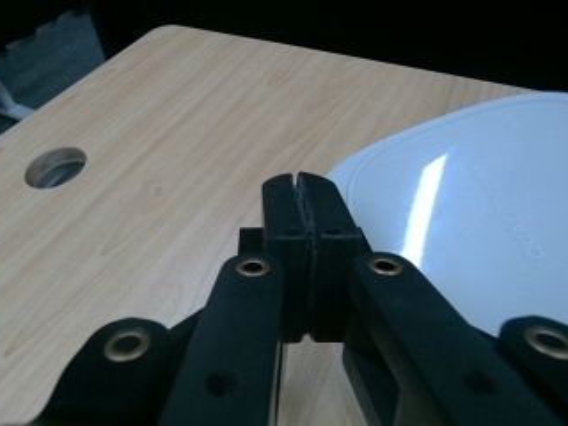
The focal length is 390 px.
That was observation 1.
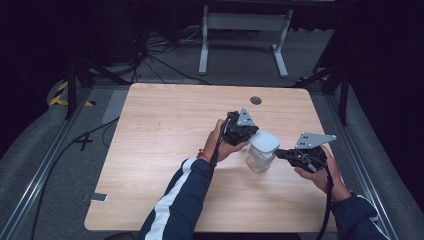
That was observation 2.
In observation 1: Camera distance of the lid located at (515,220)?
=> ~0.098 m
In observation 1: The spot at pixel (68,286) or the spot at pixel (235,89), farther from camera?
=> the spot at pixel (235,89)
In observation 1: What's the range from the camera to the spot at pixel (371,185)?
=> ~0.113 m
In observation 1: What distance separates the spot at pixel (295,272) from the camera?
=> ~0.084 m
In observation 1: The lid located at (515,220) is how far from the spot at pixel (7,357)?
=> ~0.251 m
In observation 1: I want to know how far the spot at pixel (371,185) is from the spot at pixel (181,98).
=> ~0.300 m
